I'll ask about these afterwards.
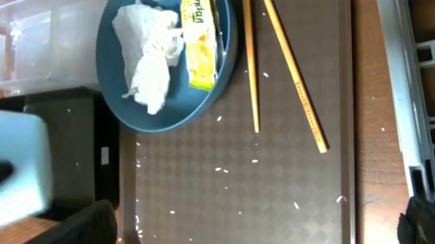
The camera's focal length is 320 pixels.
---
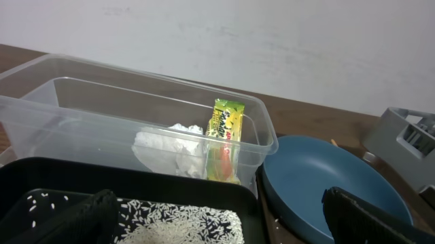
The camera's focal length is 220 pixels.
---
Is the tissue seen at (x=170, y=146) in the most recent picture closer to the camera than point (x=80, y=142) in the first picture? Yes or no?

yes

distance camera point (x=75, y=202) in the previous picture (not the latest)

~51.5 cm

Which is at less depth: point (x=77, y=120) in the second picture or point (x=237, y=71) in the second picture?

point (x=77, y=120) in the second picture

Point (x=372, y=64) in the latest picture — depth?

~60.7 cm

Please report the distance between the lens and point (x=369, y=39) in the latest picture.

~57.0 cm

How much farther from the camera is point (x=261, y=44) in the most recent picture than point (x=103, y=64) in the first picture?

14.3 cm

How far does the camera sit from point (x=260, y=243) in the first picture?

~33.4 cm

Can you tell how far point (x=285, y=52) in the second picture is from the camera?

~57.2 cm

